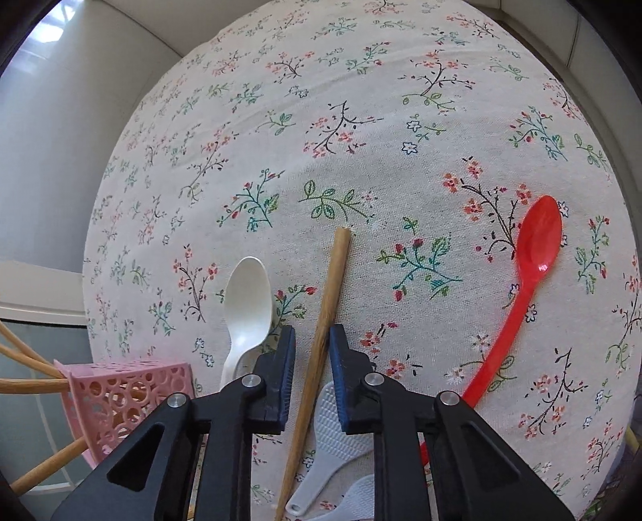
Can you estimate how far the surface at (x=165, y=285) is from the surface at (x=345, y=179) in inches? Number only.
6.6
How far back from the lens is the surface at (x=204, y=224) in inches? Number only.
6.8
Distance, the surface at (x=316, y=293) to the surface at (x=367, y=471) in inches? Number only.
4.5
